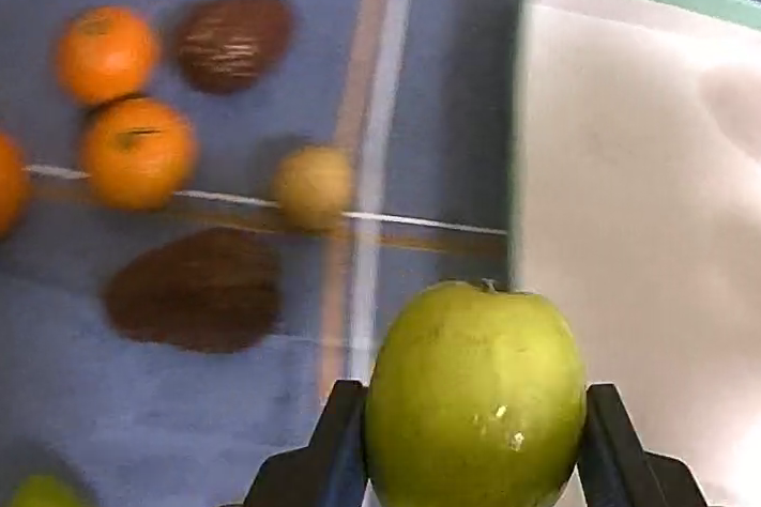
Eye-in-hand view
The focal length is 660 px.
### If a tool sweeps the green apple leftward in the camera image, does the green apple get closer to the small yellowish fruit at (313,185)?
yes

### Turn this picture through a full turn: is the white tray at (725,169) then on the left or right of it?
right

### To avoid crossing, the arm entering from the image's left edge should take which object, the small yellowish fruit at (313,185) or the green apple?
the small yellowish fruit

### If the gripper always grabs whichever remaining object is closest to the camera, would it grab the small yellowish fruit at (313,185) earlier than the green apple?
no

